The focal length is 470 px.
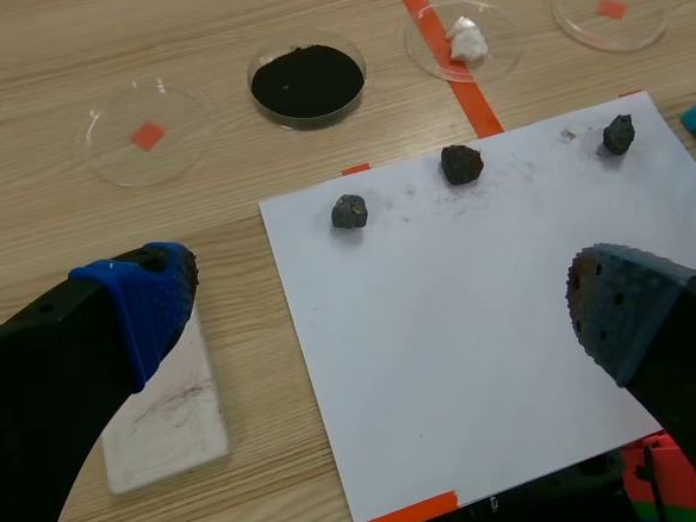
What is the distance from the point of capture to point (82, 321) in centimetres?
7.6

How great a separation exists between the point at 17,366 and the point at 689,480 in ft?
0.89

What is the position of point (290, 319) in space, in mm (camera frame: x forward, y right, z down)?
(281, -35, 35)

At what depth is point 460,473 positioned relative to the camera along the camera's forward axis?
0.24 metres

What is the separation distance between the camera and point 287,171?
32.6 centimetres

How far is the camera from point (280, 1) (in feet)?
1.31

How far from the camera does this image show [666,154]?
0.33 m

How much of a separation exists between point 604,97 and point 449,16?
0.14 m

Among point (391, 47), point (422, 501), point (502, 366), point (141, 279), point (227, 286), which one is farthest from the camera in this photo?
point (391, 47)

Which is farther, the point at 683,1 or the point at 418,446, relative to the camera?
the point at 683,1

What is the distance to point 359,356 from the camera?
10.66 inches

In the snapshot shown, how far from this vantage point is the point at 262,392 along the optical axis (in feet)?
0.86

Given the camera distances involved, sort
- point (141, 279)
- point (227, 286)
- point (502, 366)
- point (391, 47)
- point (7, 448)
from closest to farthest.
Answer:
point (7, 448), point (141, 279), point (502, 366), point (227, 286), point (391, 47)

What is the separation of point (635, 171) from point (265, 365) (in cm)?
28.1

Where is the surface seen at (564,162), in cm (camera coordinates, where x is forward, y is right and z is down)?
(32.8, 15.1, -6.9)

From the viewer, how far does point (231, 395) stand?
0.26m

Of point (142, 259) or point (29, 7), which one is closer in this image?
point (142, 259)

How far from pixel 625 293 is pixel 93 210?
1.053 ft

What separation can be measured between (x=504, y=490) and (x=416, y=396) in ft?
0.21

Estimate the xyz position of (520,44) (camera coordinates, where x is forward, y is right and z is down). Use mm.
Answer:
(377, 138, -174)

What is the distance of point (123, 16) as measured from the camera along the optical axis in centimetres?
39.4

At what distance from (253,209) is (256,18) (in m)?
0.19

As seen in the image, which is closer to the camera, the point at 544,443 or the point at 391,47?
the point at 544,443
